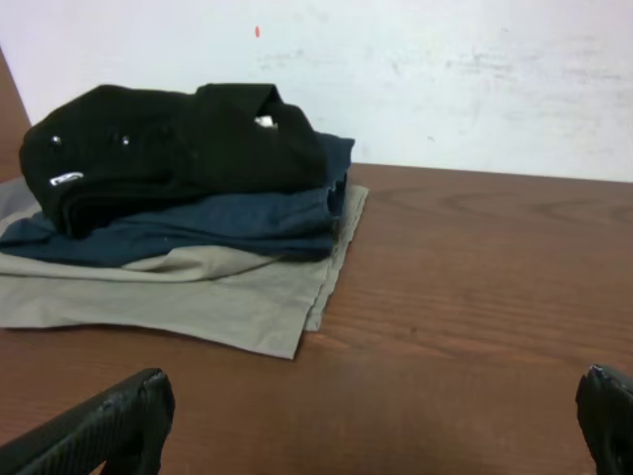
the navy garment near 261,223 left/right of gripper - Left.
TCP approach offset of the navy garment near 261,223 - 0.245 m.
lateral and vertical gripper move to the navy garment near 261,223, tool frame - Left 0.094 m; down 0.070 m.
